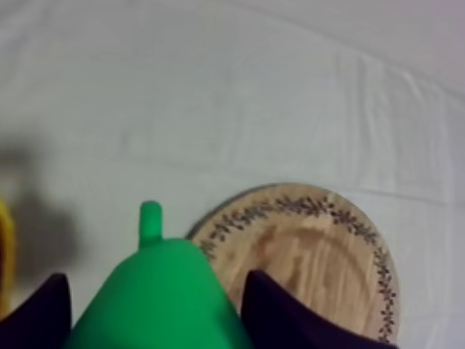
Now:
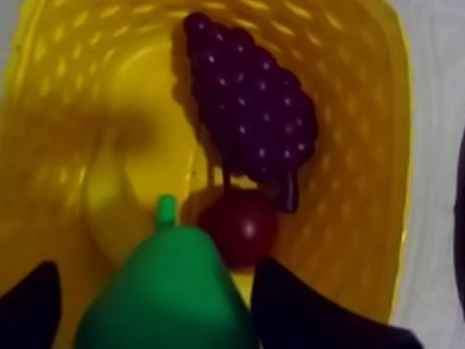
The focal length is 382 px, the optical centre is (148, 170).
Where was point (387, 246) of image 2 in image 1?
out of view
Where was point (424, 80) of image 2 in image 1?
[123, 225]
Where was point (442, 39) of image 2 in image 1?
[154, 186]
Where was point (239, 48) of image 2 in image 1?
out of view
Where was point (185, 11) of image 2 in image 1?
out of view
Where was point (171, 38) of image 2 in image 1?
out of view
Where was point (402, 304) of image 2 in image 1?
out of view
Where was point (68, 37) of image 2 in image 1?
out of view
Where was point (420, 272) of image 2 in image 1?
out of view
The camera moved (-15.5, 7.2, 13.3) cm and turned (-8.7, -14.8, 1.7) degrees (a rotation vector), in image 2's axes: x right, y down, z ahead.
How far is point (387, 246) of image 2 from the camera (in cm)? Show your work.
Match in image 1: out of view, so can't triangulate
Depth by eye ≈ 15.0 cm
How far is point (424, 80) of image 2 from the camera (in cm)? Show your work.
Match in image 1: (123, 225)
Lens distortion: too large to triangulate
Depth by eye ≈ 24.9 cm
